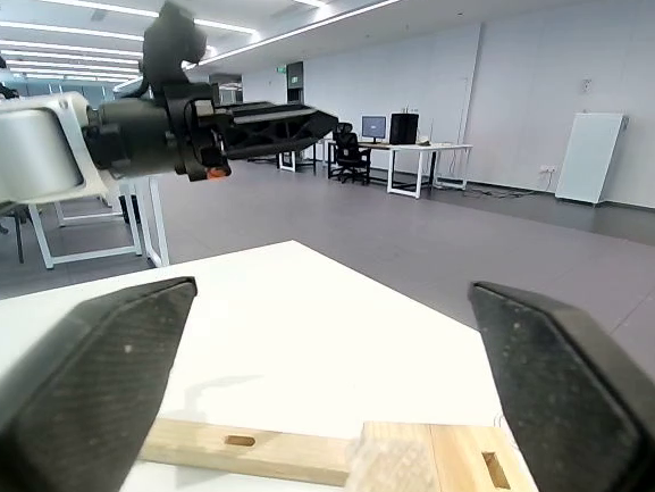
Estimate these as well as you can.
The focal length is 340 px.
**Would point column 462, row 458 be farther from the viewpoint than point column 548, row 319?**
yes

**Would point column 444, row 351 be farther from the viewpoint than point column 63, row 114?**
yes

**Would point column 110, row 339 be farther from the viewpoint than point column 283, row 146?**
no

